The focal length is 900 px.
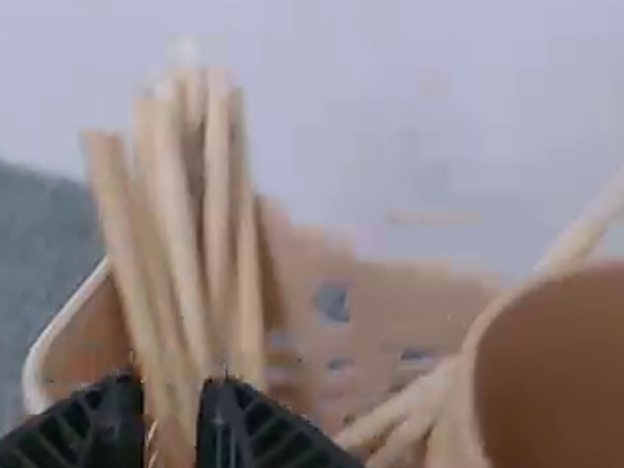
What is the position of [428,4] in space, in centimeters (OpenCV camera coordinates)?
(4.1, -8.1, 32.6)

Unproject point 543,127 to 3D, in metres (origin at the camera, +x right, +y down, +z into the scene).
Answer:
(0.087, -0.040, 0.357)

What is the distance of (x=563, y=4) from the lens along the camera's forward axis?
311 millimetres

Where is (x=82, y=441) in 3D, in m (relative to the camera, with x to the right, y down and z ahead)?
(-0.028, 0.026, 0.109)

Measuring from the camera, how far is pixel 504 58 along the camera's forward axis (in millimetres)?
336

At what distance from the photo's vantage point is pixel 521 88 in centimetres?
34.4

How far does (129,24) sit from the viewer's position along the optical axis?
1.214 ft

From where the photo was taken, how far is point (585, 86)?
33.6 cm

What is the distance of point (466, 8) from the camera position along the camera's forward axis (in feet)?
1.060

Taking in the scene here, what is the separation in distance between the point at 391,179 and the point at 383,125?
0.104 ft

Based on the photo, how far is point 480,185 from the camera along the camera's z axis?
0.392 meters

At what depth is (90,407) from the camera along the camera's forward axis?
11.6 centimetres

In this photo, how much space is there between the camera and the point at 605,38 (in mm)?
318
